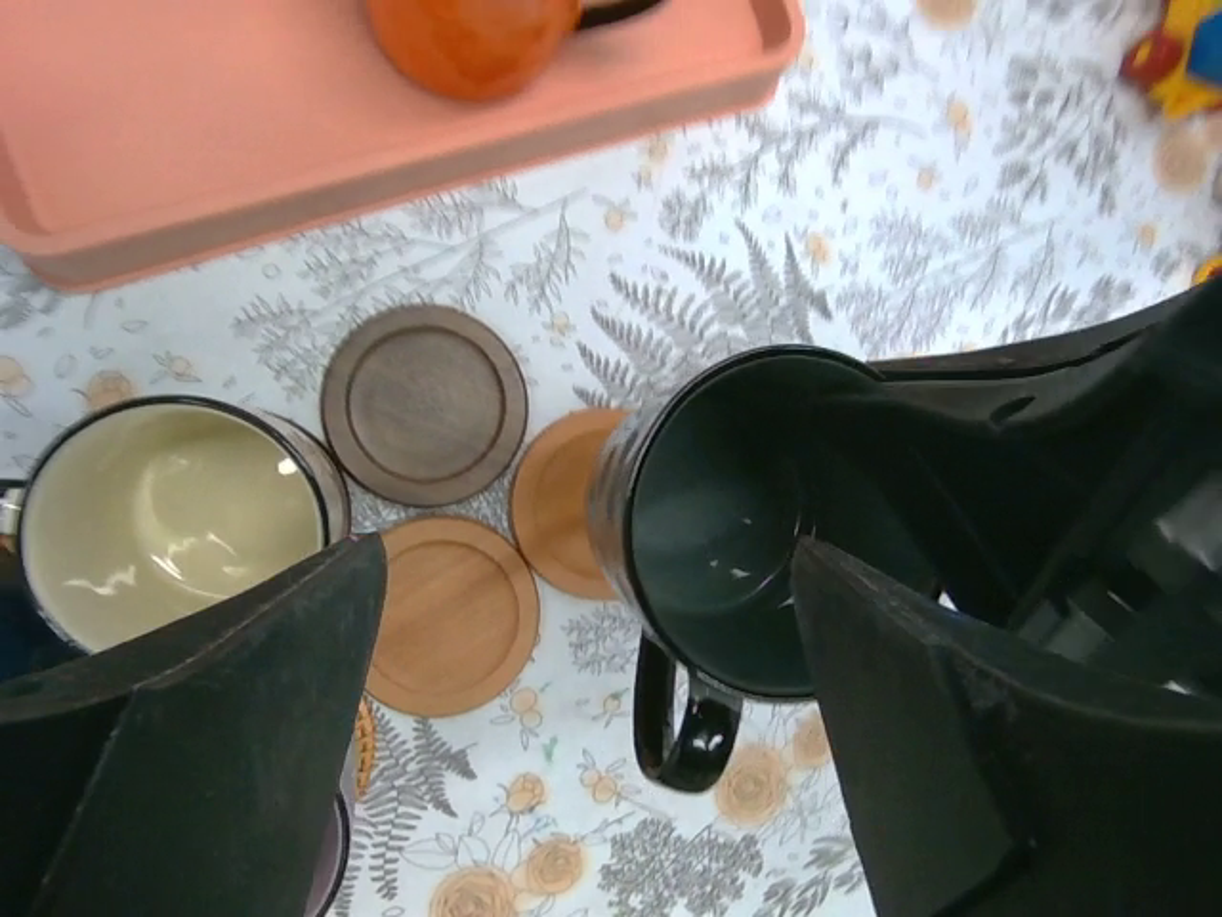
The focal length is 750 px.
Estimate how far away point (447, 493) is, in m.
0.33
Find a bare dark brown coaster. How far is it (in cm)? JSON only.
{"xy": [422, 386], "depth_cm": 33.2}
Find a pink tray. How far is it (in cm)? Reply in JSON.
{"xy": [176, 132], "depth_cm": 29.8}
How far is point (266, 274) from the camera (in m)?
0.32
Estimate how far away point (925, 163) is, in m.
0.40
